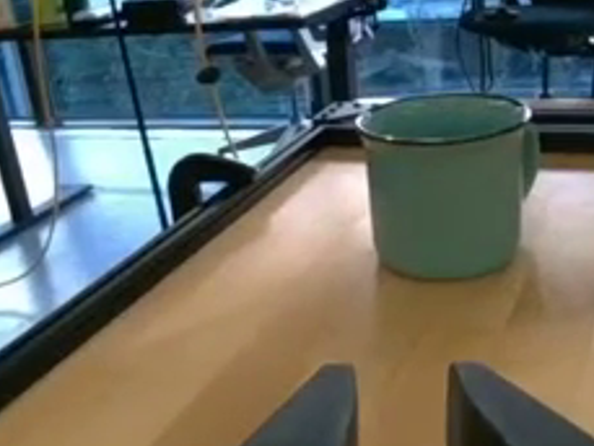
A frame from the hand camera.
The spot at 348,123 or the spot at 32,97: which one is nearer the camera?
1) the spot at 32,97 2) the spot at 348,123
2)
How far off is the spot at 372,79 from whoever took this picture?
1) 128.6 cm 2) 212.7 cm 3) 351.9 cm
3)
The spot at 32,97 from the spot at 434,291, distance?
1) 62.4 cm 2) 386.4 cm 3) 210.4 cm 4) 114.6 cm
2)
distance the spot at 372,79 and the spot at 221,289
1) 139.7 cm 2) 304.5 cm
2)
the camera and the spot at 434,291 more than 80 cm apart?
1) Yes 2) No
2)
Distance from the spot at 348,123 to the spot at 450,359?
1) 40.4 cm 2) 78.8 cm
1)
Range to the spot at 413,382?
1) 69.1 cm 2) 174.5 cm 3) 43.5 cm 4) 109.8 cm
3)
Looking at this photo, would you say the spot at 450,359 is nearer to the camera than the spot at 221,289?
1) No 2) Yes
2)
